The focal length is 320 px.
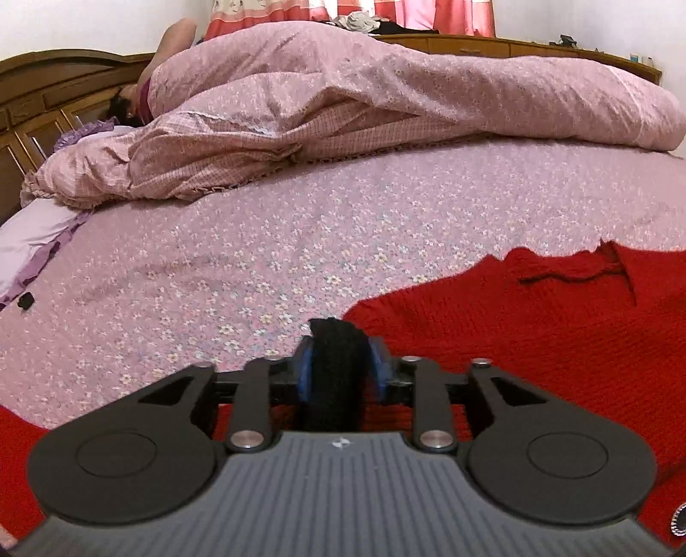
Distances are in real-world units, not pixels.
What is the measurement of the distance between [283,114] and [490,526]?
0.527m

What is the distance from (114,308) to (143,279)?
50 mm

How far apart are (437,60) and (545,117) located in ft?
0.756

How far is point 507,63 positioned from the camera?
46.6cm

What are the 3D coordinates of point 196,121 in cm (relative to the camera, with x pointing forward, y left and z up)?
(47.1, 25.3, 25.5)

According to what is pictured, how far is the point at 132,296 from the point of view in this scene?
28.8 cm

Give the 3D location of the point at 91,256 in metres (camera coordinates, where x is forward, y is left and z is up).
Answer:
(0.391, 0.396, 0.021)

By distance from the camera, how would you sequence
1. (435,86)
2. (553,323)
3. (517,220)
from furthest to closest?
(435,86) → (517,220) → (553,323)

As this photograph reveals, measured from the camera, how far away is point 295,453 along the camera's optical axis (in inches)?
2.21

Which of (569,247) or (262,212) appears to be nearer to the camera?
(569,247)

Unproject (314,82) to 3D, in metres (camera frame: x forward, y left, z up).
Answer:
(0.487, 0.048, 0.324)

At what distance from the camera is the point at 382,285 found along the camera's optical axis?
258 millimetres

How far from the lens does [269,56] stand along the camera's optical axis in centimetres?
77.3

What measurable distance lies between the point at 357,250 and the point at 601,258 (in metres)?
0.236

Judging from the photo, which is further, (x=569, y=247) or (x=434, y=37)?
(x=434, y=37)

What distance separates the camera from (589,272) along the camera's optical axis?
0.698ft

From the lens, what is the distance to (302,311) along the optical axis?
0.243m

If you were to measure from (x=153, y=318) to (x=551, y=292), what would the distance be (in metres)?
0.333

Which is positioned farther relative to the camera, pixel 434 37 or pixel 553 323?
pixel 434 37

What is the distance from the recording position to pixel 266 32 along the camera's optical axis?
2.539 ft

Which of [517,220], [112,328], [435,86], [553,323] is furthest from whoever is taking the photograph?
[435,86]

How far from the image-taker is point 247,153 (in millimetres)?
489

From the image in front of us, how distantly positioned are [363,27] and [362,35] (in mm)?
1317
